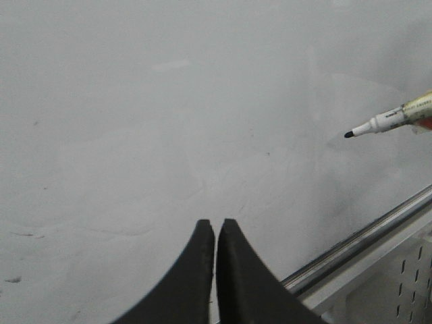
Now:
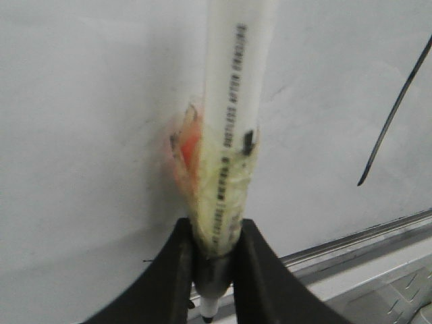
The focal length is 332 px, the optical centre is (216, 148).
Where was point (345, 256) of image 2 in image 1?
[324, 268]
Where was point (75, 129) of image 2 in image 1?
[165, 260]
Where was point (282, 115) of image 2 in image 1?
[247, 217]
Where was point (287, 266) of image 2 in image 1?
[287, 286]
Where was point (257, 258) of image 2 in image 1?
on the gripper
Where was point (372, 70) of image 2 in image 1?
[283, 180]
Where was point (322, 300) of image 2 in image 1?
[324, 300]
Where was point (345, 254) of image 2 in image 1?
[324, 267]
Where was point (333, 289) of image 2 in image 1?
[330, 291]
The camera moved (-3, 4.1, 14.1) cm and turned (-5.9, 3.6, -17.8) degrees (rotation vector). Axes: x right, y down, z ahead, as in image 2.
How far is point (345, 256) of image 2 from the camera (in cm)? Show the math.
Same point in image 1: (324, 268)
Lens distortion: small
Without the rotation = (324, 268) rotated by (5.9, -3.6, 17.8) degrees = (264, 252)
Disparity in x = 264 - 345 = -81 px
Pixels from centre = 264 - 216 = 48 px
Depth = (focal length * move right - pixels from centre * move ahead) / disparity = (332 * (-3) - 48 * 14.1) / (-81) = (-996 - 676.8) / (-81) = -1672.8 / (-81) = 20.7 cm
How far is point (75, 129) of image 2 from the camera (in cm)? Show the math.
Same point in image 1: (165, 260)
Lens distortion: small
Without the rotation = (165, 260) rotated by (5.9, -3.6, 17.8) degrees = (119, 201)
Disparity in y = 201 - 129 = 72 px
Pixels from centre = 201 - 148 = 53 px
Depth = (focal length * move down - pixels from centre * move ahead) / disparity = (332 * 4.1 - 53 * 14.1) / 72 = (1361.2 - 747.3) / 72 = 613.9 / 72 = 8.5 cm
